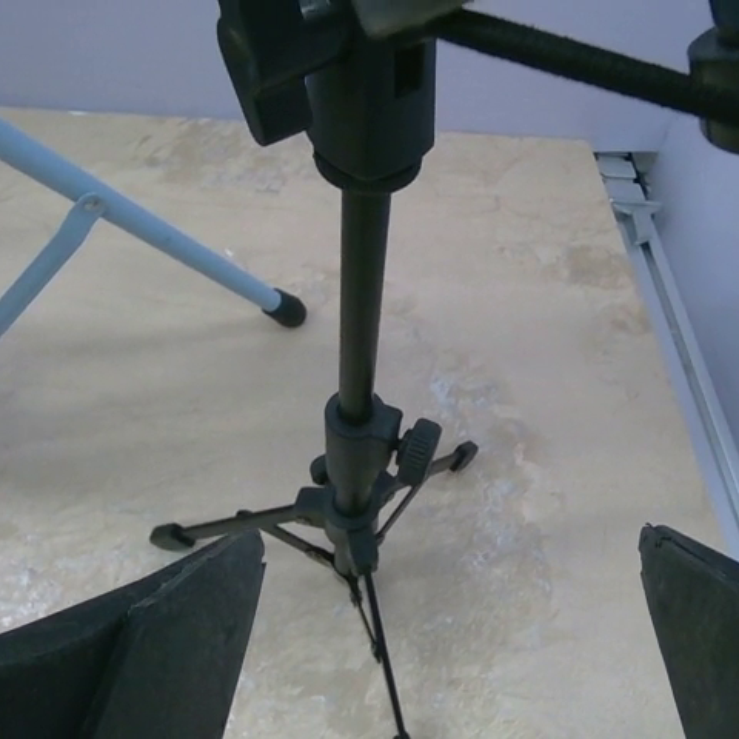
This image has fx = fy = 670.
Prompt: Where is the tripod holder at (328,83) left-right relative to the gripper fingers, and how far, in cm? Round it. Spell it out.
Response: Two centimetres left

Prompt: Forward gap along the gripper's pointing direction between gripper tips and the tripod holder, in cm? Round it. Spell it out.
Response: Four centimetres

